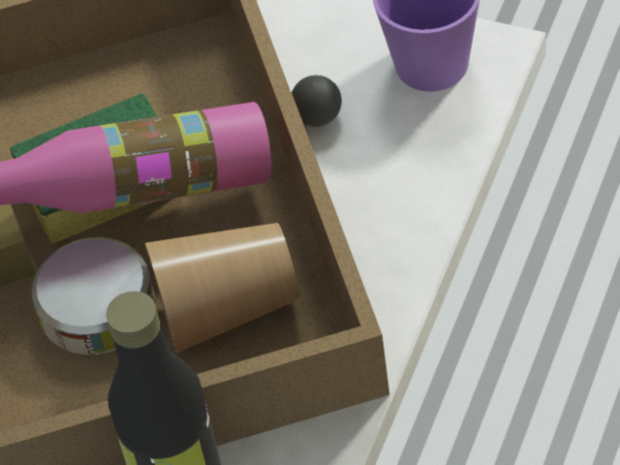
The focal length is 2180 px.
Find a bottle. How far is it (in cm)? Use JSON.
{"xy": [155, 391], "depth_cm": 134.2}
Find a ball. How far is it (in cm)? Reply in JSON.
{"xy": [317, 100], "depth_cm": 164.6}
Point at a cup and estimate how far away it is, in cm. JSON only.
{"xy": [431, 48], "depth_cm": 163.4}
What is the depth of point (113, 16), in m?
1.72
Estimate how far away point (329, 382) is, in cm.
149.1
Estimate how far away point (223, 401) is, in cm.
147.3
